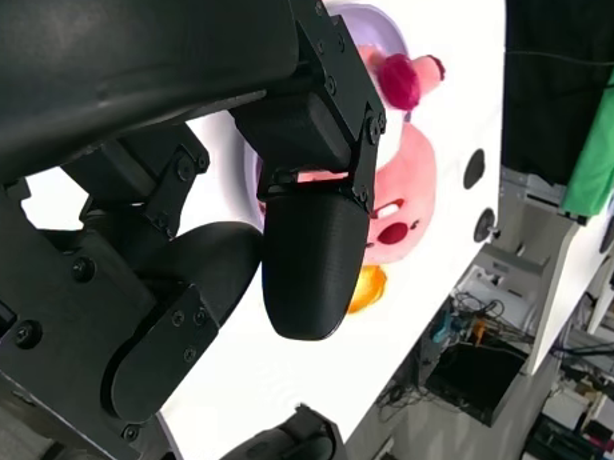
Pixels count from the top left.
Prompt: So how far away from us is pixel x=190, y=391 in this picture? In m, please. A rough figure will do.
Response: 0.43 m.

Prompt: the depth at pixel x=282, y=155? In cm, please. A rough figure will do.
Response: 13 cm.

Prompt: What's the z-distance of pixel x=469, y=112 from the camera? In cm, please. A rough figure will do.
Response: 65 cm.

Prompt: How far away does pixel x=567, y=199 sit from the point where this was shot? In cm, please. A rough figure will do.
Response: 107 cm.

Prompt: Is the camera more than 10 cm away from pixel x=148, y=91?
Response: No.

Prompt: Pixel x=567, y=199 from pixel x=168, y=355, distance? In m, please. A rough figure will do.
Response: 1.13 m.

